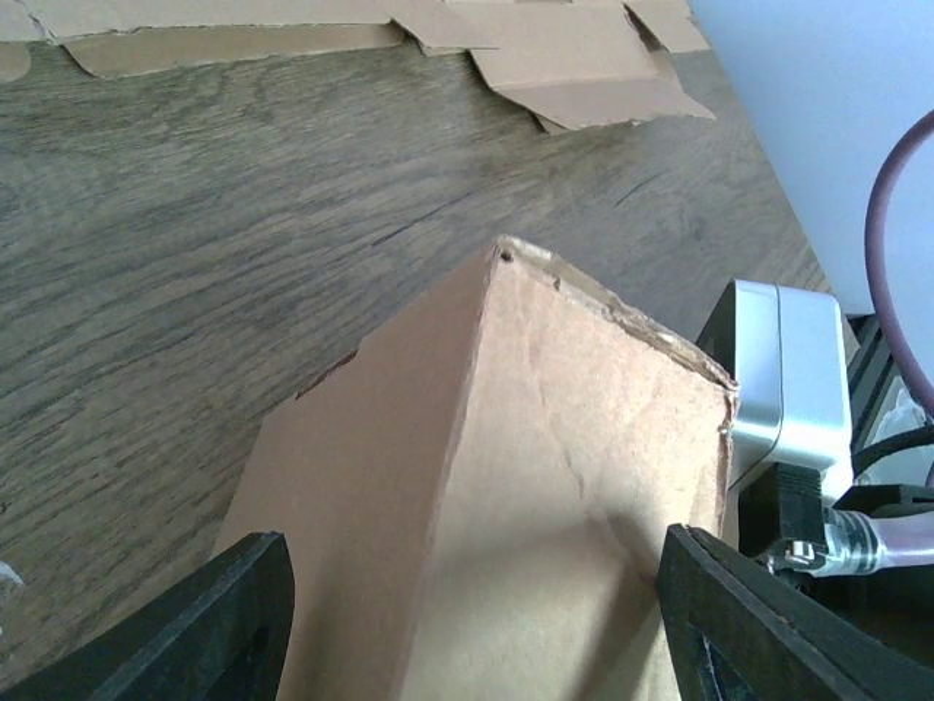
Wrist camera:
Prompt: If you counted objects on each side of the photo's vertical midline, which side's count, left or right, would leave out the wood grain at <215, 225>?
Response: right

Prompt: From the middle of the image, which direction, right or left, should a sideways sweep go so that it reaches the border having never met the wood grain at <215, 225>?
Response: right

